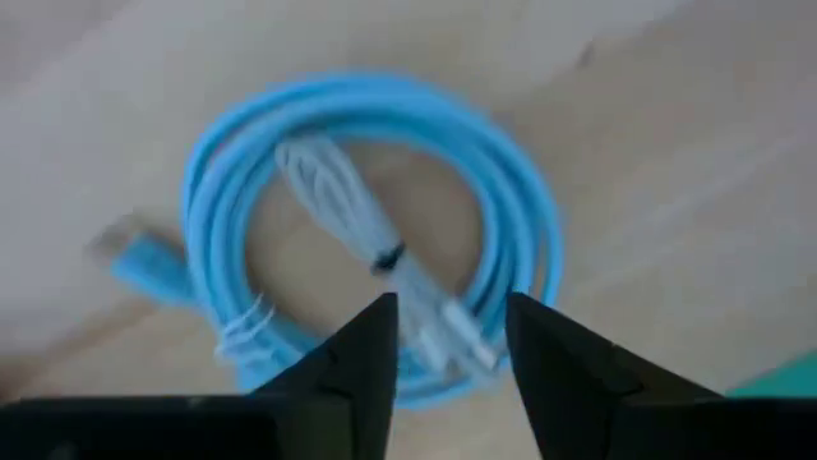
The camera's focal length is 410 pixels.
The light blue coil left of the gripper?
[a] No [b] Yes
[b] Yes
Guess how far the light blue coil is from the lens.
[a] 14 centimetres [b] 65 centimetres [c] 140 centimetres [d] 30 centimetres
[a] 14 centimetres
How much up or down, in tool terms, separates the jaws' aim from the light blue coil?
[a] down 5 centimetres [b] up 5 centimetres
[b] up 5 centimetres
